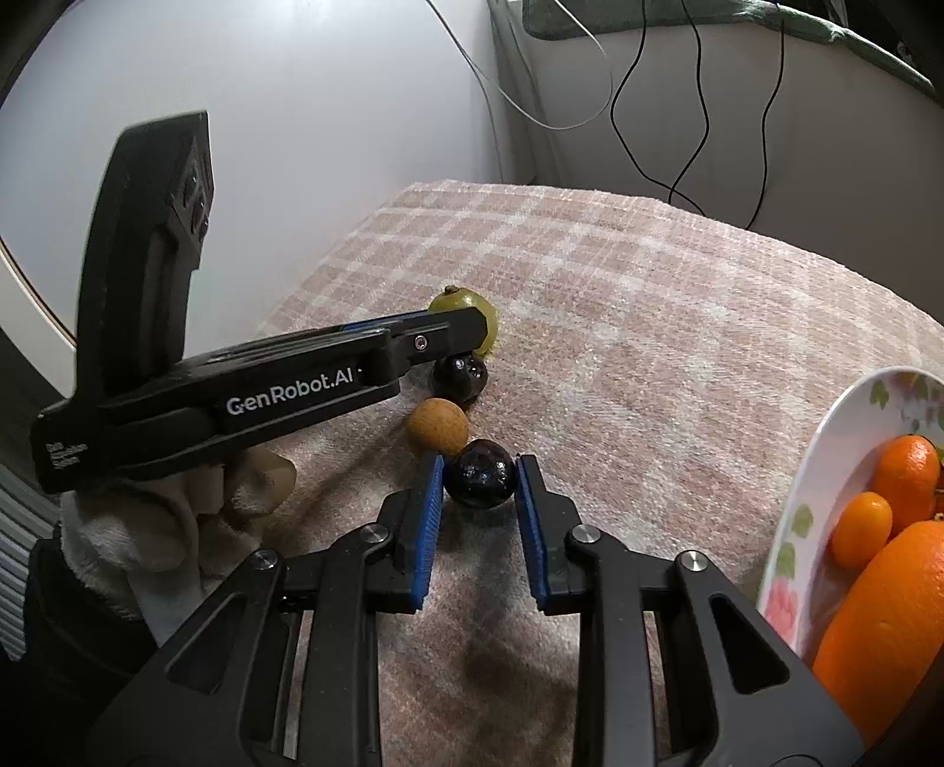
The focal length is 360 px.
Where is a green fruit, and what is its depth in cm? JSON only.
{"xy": [464, 299], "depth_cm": 16.5}
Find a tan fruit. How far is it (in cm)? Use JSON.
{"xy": [436, 425], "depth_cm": 13.6}
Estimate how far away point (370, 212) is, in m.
0.348
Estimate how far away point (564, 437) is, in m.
0.138
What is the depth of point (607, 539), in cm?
7.5
